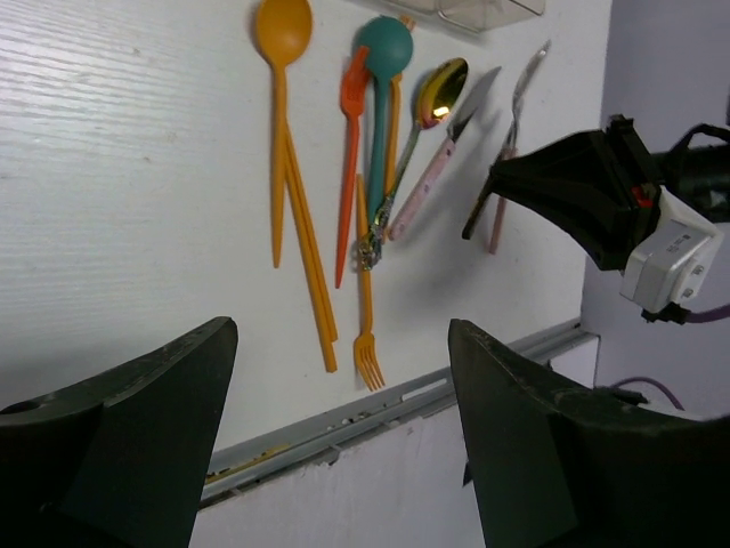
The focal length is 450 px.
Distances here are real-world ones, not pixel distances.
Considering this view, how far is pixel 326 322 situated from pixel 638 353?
0.642 metres

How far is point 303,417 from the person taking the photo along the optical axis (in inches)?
13.85

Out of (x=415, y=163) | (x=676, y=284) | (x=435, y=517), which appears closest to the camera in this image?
(x=676, y=284)

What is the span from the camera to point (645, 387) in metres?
0.745

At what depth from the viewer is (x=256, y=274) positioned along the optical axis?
0.995 feet

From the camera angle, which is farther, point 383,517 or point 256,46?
point 383,517

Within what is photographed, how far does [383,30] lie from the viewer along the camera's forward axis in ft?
1.059

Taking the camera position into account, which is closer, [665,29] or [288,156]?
[288,156]

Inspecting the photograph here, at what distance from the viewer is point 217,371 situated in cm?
13.3

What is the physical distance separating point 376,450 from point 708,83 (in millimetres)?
694

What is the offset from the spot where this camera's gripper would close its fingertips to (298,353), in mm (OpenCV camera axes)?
(-38, 40, 188)

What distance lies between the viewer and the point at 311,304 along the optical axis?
34.0 centimetres

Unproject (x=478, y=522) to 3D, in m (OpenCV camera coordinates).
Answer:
(0.158, 0.315, 0.575)

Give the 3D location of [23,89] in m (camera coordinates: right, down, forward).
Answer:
(-0.154, -0.087, 0.205)

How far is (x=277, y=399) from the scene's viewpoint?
331 millimetres

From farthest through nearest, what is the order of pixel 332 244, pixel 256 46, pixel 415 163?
pixel 415 163
pixel 332 244
pixel 256 46

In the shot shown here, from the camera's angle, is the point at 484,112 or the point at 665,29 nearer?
the point at 484,112

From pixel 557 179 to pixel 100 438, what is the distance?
0.343m

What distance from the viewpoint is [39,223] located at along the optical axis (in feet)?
0.710

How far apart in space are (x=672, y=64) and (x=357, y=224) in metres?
0.627

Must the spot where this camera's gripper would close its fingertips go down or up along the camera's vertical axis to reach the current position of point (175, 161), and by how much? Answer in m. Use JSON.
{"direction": "up", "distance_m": 0.084}

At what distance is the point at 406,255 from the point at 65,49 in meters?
0.283

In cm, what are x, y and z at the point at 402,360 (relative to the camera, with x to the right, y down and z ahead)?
(4.3, 7.7, 42.4)

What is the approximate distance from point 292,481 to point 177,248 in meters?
0.201

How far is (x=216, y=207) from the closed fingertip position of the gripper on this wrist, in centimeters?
16.3

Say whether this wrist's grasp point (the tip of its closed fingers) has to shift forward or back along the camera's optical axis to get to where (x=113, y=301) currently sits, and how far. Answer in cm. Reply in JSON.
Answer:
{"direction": "forward", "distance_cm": 9.5}

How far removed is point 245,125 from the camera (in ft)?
0.928
